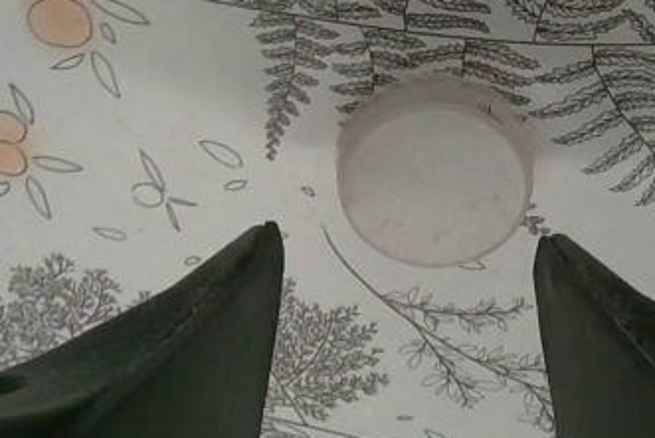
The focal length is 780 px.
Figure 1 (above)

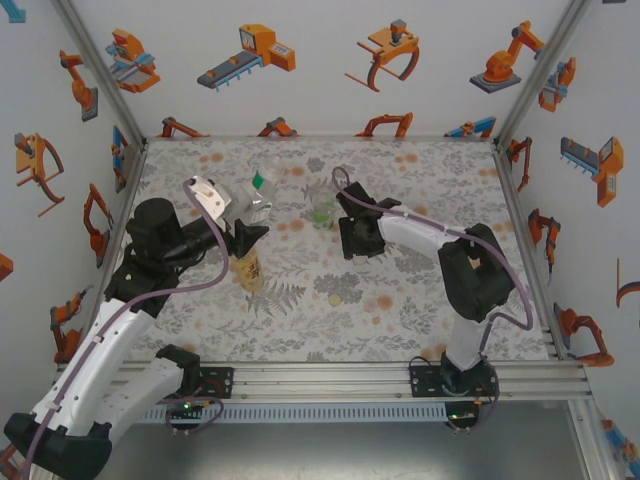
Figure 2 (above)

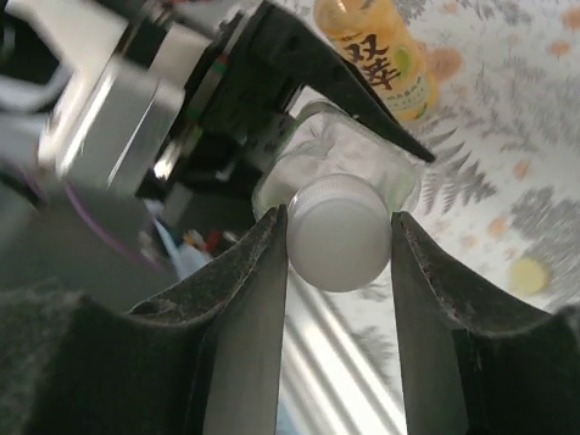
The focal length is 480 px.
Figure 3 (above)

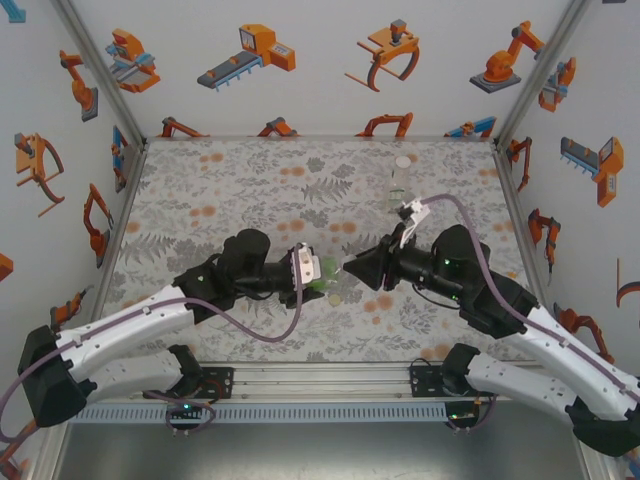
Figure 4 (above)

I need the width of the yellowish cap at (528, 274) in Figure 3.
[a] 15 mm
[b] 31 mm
[b]
